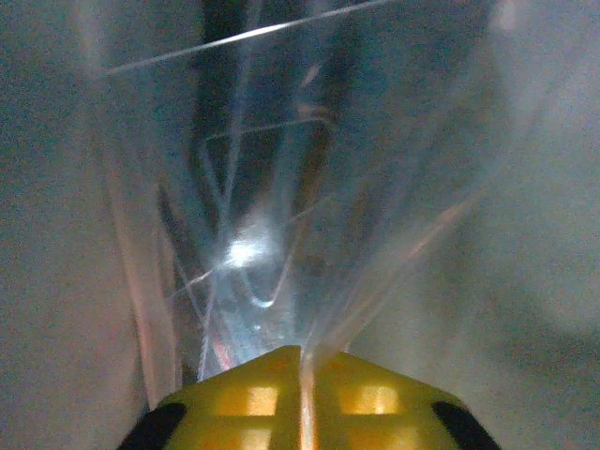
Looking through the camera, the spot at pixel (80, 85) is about 24.7 cm away.
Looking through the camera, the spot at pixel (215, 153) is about 22.5 cm away.
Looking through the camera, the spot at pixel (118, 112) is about 24.5 cm away.
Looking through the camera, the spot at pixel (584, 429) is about 11.8 cm away.
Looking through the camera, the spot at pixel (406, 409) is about 6.2 cm away.
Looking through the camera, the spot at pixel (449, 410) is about 6.1 cm away.
